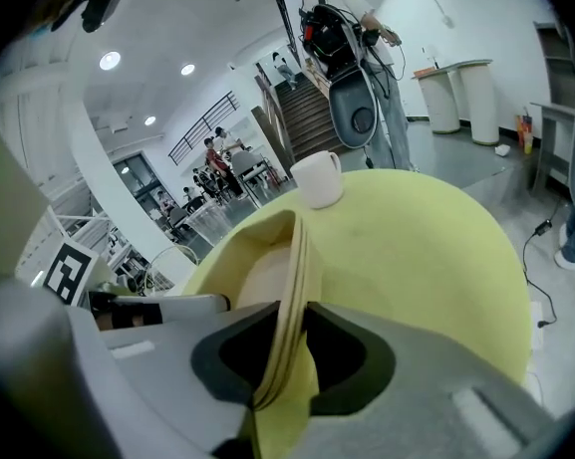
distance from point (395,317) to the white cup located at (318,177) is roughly 23.2 centimetres
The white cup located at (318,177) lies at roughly 25.6 centimetres from the camera.
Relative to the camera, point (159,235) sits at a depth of 126.3 centimetres.
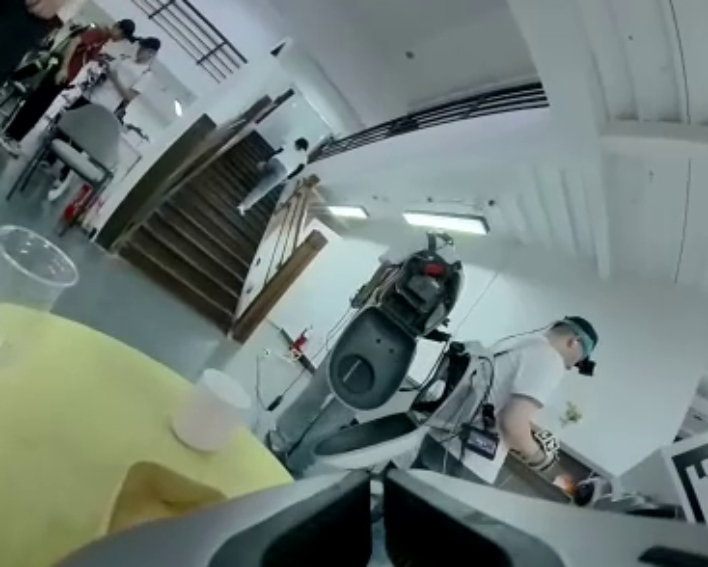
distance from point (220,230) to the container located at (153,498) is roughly 339.1 centimetres
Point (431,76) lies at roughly 488.5 centimetres from the camera.
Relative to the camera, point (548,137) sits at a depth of 153.3 centimetres.
